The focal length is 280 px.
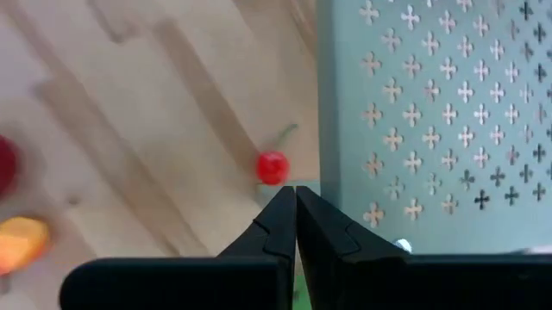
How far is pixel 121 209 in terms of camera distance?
0.190m

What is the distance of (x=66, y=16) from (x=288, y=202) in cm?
19.3

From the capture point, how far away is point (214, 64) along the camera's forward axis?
0.674ft

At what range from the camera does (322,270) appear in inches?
2.77

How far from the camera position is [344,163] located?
100 millimetres

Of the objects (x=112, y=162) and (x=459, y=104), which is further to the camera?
(x=112, y=162)

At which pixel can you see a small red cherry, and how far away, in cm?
(273, 168), 20.5 cm

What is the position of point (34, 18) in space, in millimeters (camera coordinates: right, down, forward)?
(-148, -84, 172)

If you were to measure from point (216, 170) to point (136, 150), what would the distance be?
0.183ft

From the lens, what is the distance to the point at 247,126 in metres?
0.215

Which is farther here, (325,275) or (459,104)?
(459,104)

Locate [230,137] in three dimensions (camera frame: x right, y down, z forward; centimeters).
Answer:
(-3.3, -1.3, 21.1)

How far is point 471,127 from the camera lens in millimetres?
114

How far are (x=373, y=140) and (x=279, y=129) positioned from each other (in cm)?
12.5

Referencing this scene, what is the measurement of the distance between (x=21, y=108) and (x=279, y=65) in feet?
0.565

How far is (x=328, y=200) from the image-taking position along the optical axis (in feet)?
0.341

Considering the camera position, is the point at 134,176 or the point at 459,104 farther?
the point at 134,176

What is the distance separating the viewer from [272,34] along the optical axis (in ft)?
0.715
